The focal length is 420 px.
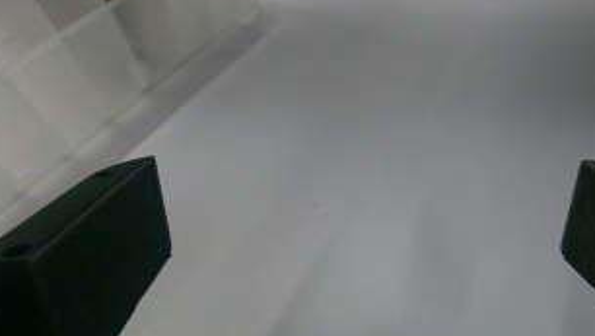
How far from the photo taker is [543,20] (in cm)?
23.4

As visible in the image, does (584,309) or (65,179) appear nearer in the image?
(584,309)

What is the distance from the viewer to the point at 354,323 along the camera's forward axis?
5.27 inches

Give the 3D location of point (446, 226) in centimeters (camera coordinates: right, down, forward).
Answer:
(5.6, 2.2, 15.3)

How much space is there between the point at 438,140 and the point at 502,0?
0.131 m

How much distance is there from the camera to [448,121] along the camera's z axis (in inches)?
7.47

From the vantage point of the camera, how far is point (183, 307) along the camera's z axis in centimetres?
14.6

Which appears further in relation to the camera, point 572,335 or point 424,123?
point 424,123

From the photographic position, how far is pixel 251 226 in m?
0.165

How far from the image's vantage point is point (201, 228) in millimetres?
167

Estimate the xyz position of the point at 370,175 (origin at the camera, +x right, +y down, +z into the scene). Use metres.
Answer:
(0.031, 0.003, 0.174)

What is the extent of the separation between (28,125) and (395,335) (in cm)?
16.1

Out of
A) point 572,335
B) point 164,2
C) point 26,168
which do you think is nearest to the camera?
point 572,335

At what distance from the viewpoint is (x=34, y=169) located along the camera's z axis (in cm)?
18.9

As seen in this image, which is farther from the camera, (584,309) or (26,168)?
(26,168)

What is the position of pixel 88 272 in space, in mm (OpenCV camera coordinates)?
(-35, 18, 73)

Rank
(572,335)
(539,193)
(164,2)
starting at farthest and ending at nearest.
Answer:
(164,2)
(539,193)
(572,335)

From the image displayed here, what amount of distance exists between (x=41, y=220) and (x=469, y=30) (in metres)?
0.232

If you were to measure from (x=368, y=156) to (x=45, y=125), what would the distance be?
13.5 centimetres

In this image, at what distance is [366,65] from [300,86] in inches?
1.49

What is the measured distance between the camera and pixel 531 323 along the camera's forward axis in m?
0.125

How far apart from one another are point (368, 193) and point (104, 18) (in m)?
0.130

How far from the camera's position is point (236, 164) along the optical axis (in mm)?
188
